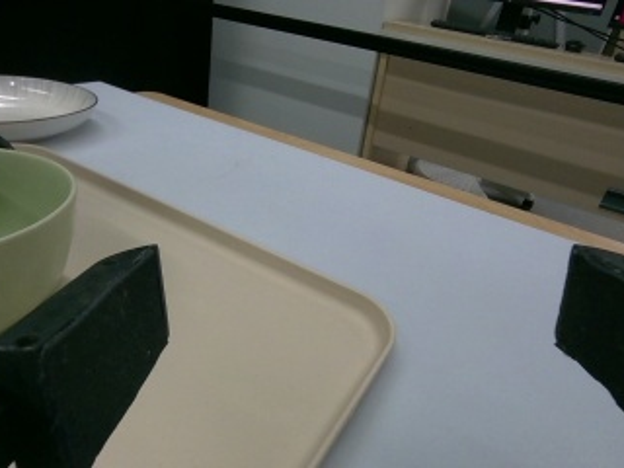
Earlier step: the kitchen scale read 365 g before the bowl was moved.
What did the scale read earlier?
The scale read 365 g.
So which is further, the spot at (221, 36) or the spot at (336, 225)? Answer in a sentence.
Of the two, the spot at (221, 36) and the spot at (336, 225), the farther is the spot at (221, 36).
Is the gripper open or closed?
Open
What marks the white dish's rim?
A thin dark line
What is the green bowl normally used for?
Holding food
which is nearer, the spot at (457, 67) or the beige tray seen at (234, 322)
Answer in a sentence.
Between the spot at (457, 67) and the beige tray seen at (234, 322), the lens is nearest to the beige tray seen at (234, 322).
